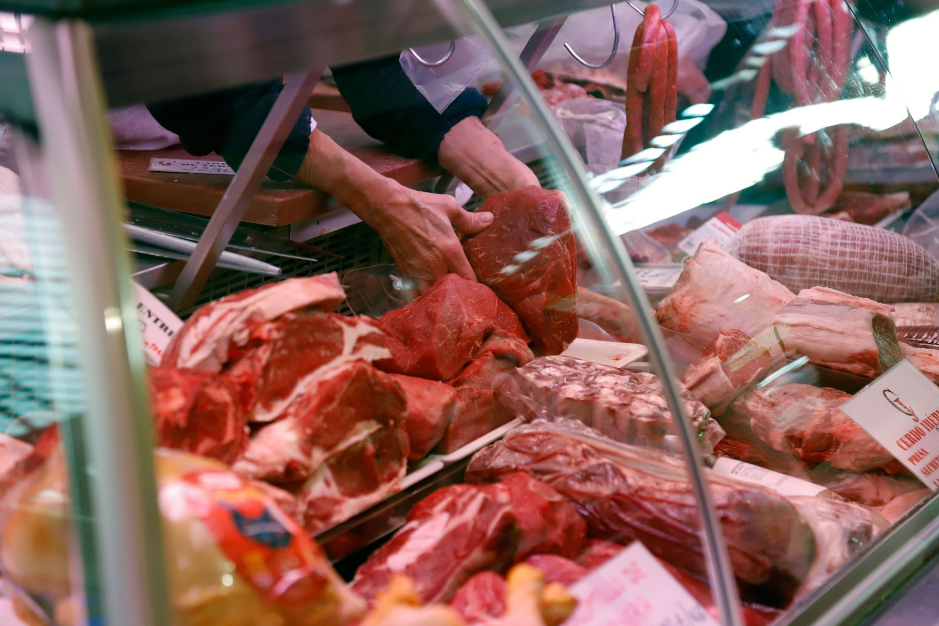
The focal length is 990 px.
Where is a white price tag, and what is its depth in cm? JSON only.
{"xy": [634, 594], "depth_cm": 90.0}
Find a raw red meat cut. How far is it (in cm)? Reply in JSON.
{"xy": [658, 502], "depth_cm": 100.7}
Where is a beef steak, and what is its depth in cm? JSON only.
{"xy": [530, 262], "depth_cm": 136.8}
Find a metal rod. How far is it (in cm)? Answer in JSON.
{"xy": [242, 188], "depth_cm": 108.7}
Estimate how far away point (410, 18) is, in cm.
89.8
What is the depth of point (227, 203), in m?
1.092
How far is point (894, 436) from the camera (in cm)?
123.6
